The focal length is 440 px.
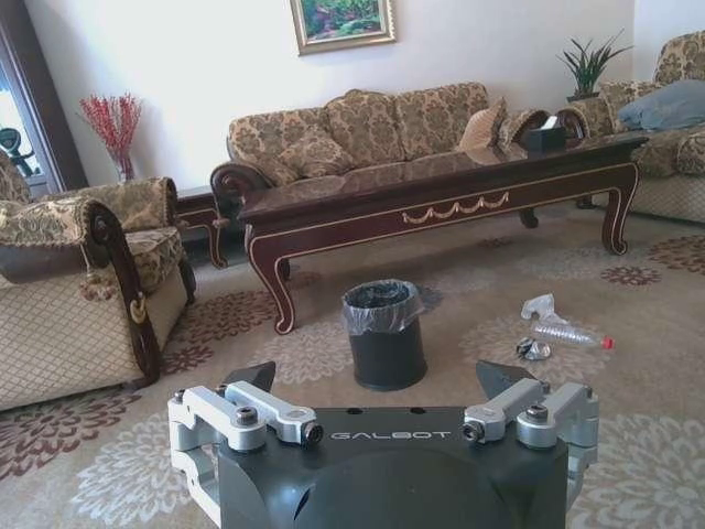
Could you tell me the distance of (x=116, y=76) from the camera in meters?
3.16

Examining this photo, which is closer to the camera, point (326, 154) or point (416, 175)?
point (416, 175)

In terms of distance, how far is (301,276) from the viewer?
2.46 meters

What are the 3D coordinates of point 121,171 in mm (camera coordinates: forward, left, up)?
(3174, 1716, 736)

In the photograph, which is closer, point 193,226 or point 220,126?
point 193,226

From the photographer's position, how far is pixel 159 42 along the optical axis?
315.4cm

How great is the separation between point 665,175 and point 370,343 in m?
1.90

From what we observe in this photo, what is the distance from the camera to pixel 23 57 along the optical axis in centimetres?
276.2

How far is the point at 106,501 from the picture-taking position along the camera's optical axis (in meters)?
1.00

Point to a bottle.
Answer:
(570,333)

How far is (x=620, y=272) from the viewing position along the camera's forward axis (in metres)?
1.76

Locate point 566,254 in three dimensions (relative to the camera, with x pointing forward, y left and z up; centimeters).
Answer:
(207.3, -101.6, 8.2)

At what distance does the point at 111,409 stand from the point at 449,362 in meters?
1.09

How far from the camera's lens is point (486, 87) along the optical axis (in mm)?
3695

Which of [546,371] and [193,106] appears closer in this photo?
[546,371]

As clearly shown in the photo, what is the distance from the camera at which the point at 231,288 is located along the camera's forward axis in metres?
2.44

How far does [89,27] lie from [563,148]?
3.25m

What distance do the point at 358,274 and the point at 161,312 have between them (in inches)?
39.11
